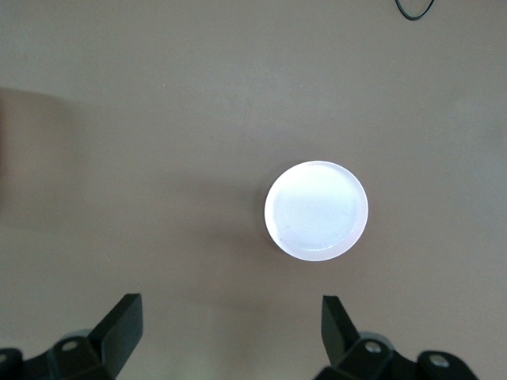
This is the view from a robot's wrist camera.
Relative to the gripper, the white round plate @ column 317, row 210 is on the right.
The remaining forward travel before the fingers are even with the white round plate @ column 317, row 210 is 39.9 cm.
